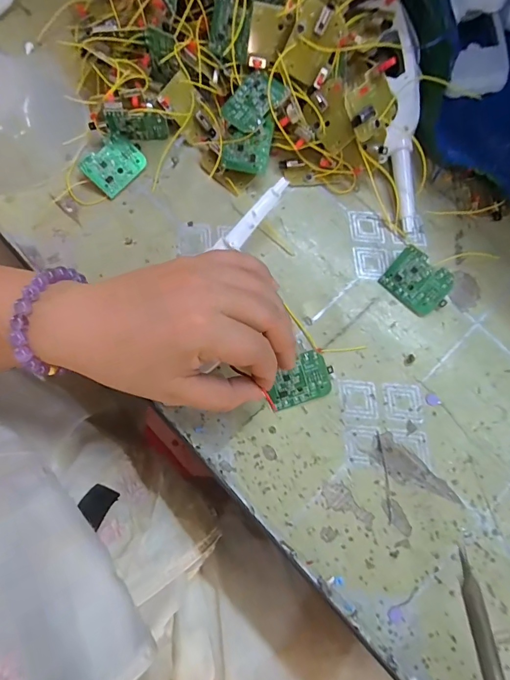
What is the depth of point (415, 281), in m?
0.27
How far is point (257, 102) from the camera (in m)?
0.27
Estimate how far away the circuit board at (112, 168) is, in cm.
29.7
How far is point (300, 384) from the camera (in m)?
0.26
